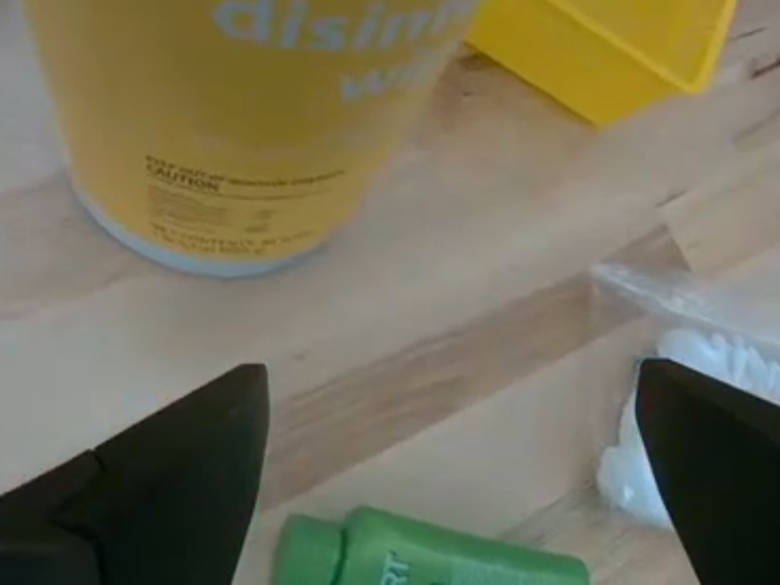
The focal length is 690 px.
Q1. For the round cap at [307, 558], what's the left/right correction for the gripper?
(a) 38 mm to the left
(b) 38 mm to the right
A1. (a)

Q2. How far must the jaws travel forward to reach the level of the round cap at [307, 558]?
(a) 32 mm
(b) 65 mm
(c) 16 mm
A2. (b)

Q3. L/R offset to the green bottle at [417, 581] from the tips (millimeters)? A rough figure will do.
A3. 5 mm to the left

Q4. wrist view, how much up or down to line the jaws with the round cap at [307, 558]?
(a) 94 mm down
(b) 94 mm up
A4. (a)

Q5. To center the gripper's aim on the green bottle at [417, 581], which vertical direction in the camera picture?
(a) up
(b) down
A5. (b)

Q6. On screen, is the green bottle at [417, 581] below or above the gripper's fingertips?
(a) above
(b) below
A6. (b)

